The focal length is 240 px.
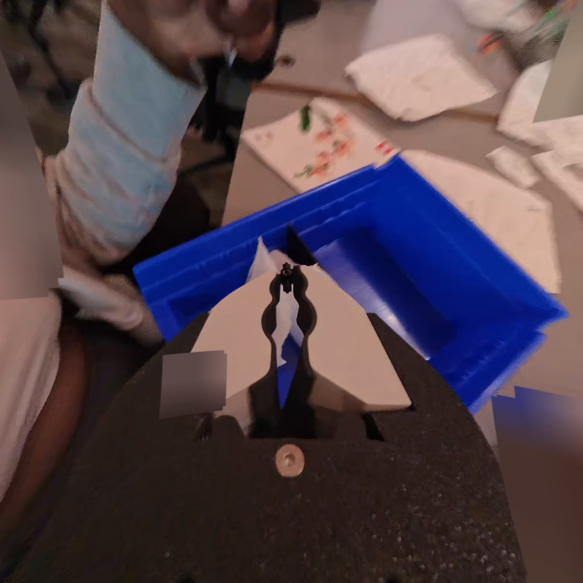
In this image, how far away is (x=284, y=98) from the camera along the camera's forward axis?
0.440 meters

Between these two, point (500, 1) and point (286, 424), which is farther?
point (500, 1)

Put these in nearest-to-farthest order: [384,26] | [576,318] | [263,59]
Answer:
[263,59] < [576,318] < [384,26]

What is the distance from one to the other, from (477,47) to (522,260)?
0.590m

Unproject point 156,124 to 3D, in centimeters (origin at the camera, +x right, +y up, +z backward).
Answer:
(-11.7, 14.4, -21.2)

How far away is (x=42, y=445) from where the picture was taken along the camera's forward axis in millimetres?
217

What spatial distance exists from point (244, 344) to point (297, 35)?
71.0cm

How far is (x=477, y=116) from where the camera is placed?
470 mm

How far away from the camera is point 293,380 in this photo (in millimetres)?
247

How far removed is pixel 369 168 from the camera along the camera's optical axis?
248mm

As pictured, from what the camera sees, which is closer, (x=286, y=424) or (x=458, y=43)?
(x=286, y=424)

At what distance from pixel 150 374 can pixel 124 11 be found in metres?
0.238

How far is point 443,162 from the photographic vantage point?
406 mm

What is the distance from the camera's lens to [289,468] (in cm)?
5.3

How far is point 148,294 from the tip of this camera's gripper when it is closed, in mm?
134

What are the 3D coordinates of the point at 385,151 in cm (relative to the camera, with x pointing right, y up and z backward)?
(15.6, 23.4, -40.8)

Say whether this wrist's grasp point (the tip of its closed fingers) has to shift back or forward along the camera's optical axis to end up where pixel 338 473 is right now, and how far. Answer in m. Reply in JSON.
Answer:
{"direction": "back", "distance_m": 0.096}

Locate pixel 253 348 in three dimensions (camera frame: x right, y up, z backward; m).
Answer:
(-0.012, -0.018, -0.079)

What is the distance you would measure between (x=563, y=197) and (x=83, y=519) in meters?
0.642

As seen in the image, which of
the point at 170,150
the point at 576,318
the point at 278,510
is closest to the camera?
the point at 278,510

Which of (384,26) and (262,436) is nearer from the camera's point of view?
(262,436)

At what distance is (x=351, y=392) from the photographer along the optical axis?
66 mm

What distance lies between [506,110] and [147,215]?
650 mm

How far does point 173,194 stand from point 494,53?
79.7 centimetres

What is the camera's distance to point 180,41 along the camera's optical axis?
167mm

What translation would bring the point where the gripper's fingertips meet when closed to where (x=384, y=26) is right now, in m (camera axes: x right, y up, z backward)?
(0.220, 0.608, -0.428)

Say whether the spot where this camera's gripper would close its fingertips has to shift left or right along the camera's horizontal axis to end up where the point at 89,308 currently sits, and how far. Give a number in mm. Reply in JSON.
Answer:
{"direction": "left", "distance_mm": 234}
